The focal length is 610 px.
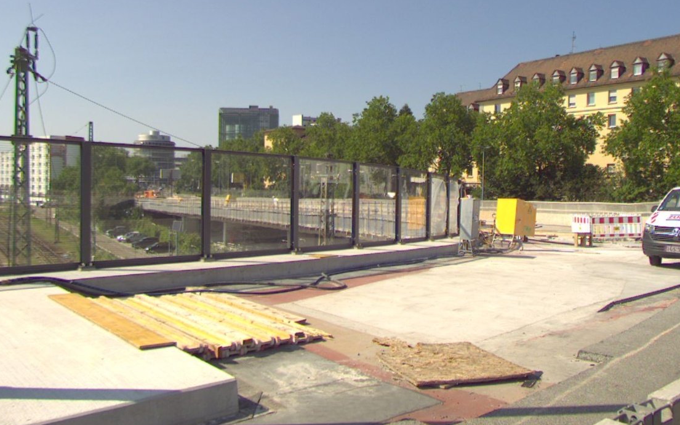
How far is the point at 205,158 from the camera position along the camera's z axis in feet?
33.2

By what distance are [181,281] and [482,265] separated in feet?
22.0

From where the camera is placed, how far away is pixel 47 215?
8.58 meters

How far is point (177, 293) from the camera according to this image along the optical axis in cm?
864

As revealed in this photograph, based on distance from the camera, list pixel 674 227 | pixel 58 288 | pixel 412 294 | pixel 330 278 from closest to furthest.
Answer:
pixel 58 288, pixel 412 294, pixel 330 278, pixel 674 227

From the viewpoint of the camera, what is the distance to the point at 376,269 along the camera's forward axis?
11.8 m

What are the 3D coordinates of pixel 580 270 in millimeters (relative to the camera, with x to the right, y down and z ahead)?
(5114, 1179, 13101)

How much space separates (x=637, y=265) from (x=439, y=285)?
680 centimetres

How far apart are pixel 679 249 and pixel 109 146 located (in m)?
12.4

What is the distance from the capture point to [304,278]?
10357 millimetres

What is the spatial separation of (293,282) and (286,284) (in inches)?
4.9

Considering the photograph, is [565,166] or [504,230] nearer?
[504,230]

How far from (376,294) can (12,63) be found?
15061 mm

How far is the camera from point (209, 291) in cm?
861

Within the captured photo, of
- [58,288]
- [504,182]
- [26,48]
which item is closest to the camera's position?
[58,288]

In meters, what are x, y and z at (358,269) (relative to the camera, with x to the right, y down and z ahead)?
(0.35, 1.04, 11.68)

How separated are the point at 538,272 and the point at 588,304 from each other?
127 inches

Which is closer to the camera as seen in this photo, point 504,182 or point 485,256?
point 485,256

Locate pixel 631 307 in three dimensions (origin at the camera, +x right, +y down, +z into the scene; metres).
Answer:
(4.21, 1.32, 8.94)

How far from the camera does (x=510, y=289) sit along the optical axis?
10.1 m

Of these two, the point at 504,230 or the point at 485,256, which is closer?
the point at 485,256

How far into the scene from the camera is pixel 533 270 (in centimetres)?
1264

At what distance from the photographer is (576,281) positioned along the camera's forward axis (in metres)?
11.4
